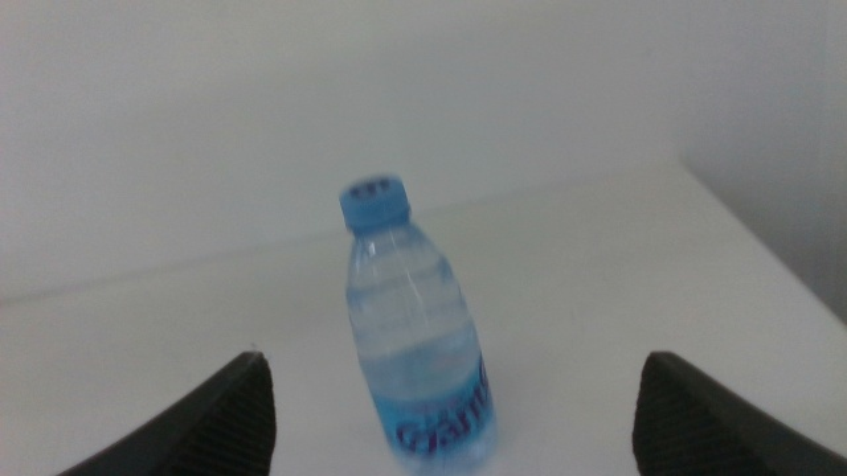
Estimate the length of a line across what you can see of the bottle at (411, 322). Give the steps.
True size ≈ 6.0 cm
Edges: (354, 337), (467, 308)
Size in the image = sqrt((467 - 354)^2 + (337 - 308)^2) = 117 px
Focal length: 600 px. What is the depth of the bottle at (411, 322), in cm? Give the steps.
Depth = focal length * true size / size in the image = 600 * 6.0 / 117 = 30.8 cm
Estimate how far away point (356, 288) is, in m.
0.290
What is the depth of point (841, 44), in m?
0.573
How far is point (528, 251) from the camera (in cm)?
53.0
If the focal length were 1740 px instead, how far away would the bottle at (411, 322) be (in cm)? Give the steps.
Depth = focal length * true size / size in the image = 1740 * 6.0 / 117 = 89.2 cm
